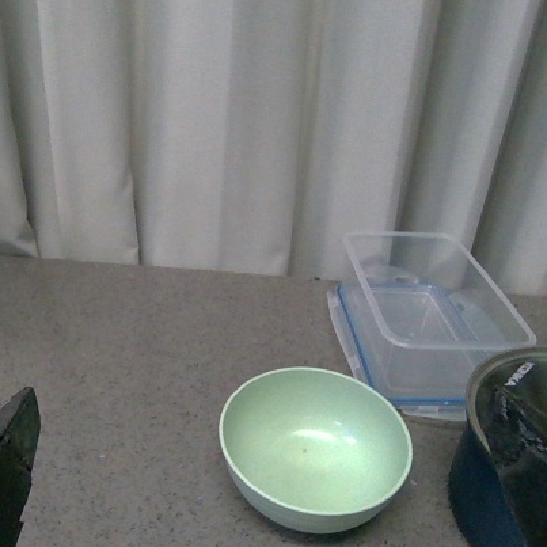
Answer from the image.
**Question:** Tell me the horizontal and vertical moves to align the end effector with the green bowl at pixel [316, 448].
**Answer:** Roughly 8 centimetres to the right and 26 centimetres down.

**Question:** What is the forward (approach-axis) distance from the jaw tips to the green bowl at pixel [316, 448]?
**Answer:** Roughly 23 centimetres.

